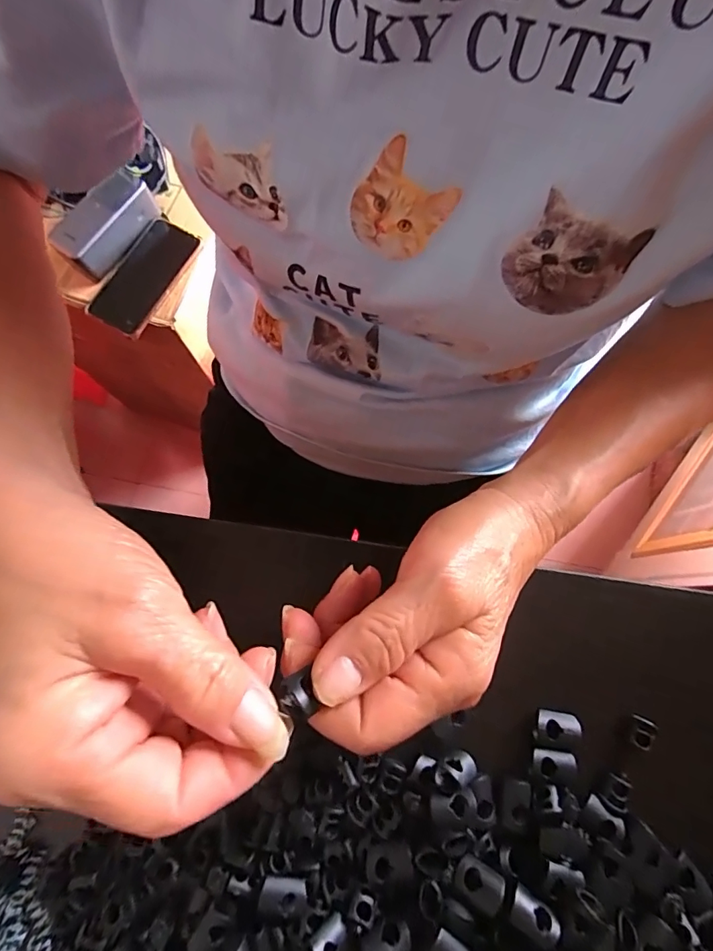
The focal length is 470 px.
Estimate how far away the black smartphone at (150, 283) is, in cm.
56.9
